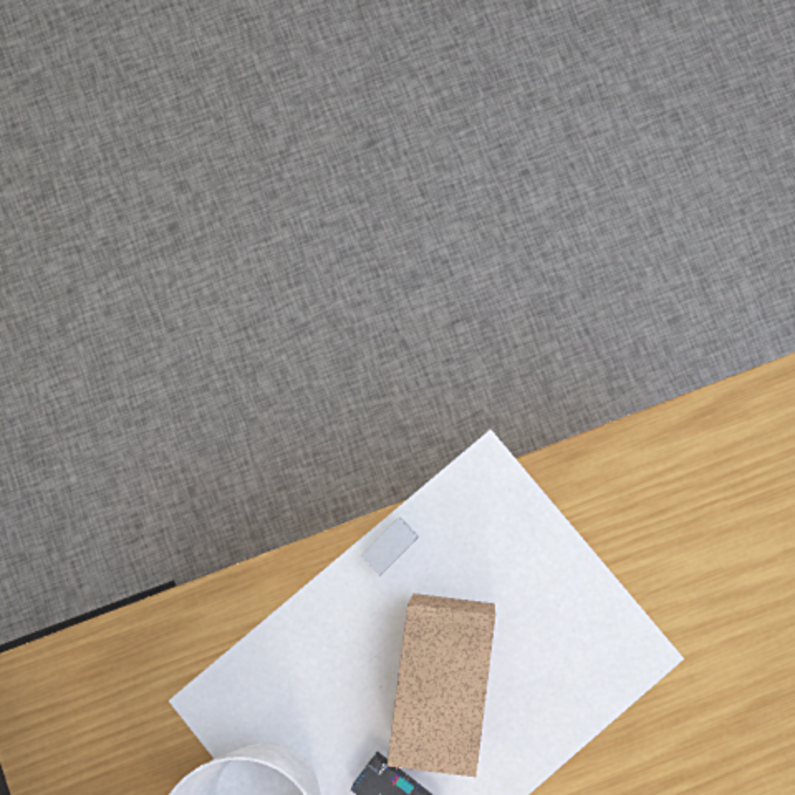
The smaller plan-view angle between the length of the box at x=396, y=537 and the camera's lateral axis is 45 degrees.
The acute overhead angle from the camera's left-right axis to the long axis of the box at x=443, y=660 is 83 degrees.
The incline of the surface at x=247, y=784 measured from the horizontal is 0 degrees.
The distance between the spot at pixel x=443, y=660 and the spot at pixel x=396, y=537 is 0.153 meters.
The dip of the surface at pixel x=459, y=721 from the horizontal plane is 0 degrees.
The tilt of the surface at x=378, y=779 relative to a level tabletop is 0 degrees.
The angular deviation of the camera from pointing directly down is 7 degrees.
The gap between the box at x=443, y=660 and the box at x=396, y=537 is 0.042 meters.
